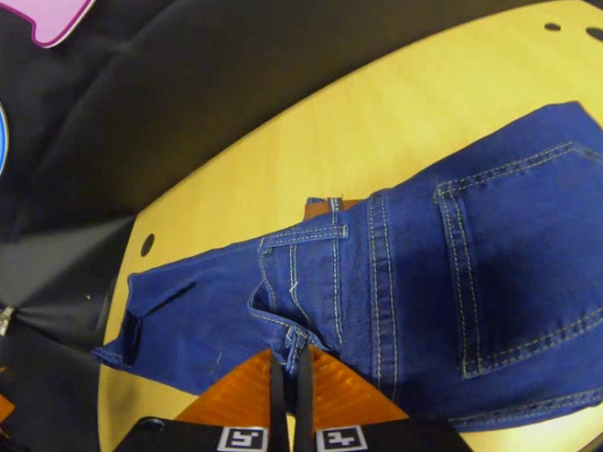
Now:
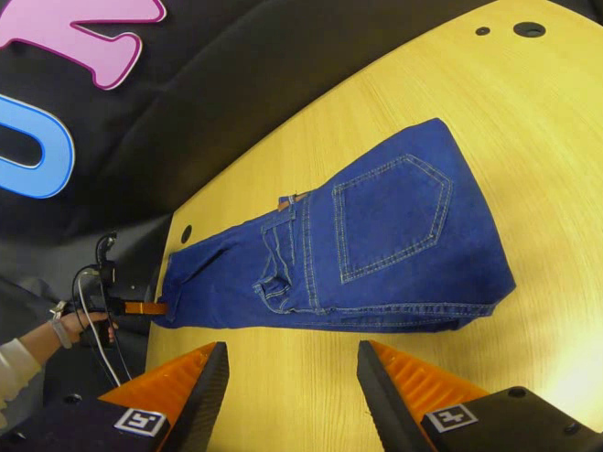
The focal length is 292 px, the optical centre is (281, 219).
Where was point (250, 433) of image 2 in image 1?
out of view
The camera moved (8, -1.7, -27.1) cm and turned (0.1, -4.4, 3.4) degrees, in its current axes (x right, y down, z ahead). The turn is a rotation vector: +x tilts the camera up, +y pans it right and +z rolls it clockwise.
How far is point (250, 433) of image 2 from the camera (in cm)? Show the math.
Match in image 1: out of view, so can't triangulate
Estimated depth ≈ 30.4 cm
